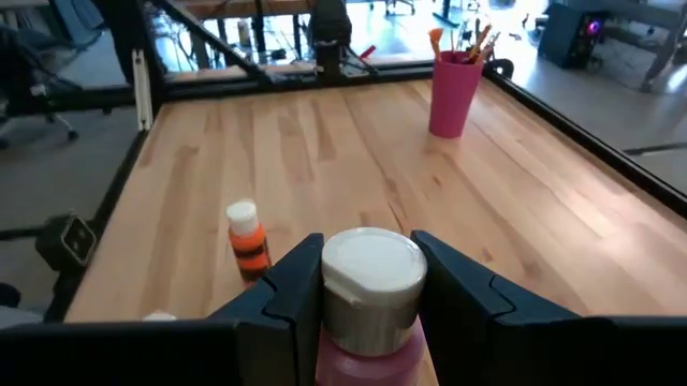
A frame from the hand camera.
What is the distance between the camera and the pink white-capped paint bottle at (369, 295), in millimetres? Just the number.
79

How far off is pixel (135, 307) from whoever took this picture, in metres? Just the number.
0.350

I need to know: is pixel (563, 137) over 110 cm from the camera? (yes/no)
no

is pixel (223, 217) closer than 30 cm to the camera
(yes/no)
no

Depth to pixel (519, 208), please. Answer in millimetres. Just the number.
460

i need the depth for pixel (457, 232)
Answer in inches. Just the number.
16.8

